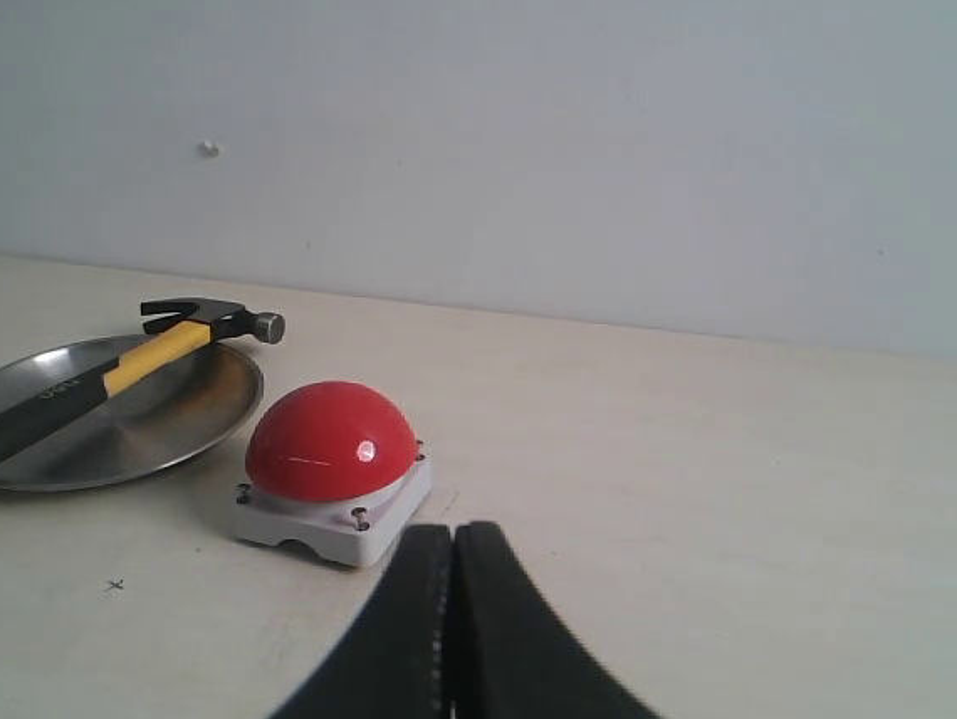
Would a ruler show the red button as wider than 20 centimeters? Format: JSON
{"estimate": false}

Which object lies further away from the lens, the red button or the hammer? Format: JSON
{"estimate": "hammer"}

